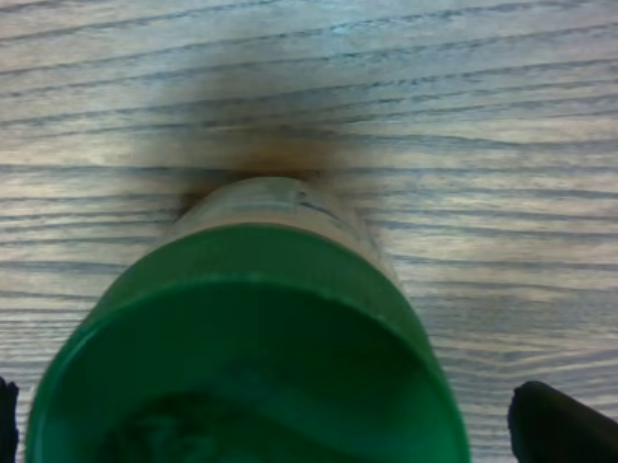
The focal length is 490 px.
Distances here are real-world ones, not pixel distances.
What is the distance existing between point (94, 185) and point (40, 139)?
20 mm

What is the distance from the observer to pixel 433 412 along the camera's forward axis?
6.9cm

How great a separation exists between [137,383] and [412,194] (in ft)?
0.336

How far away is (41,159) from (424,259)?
0.119 metres

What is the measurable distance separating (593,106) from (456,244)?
0.175ft

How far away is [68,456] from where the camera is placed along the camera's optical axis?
0.066 meters

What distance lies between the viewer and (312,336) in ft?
0.216

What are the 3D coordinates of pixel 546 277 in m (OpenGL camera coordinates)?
(0.072, -0.014, -0.154)

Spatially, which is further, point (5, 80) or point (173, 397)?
point (5, 80)

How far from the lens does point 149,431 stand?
0.066 meters

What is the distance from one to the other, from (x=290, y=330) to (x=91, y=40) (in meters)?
0.111

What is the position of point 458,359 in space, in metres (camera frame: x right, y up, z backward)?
(0.047, -0.041, -0.160)

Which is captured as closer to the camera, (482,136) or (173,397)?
(173,397)

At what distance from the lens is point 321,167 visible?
0.144 metres

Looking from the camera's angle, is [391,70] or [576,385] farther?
[576,385]

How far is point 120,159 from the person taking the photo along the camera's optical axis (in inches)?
5.56

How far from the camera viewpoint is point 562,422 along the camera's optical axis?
0.270 ft

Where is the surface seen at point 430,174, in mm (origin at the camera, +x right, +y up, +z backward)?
(35, 17, -145)

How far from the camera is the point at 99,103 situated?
137mm

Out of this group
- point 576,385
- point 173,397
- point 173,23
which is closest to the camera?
point 173,397

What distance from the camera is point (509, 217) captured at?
0.149 meters

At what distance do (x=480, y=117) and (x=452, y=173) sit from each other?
1.7 cm

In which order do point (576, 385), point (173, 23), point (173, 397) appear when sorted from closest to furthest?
1. point (173, 397)
2. point (173, 23)
3. point (576, 385)
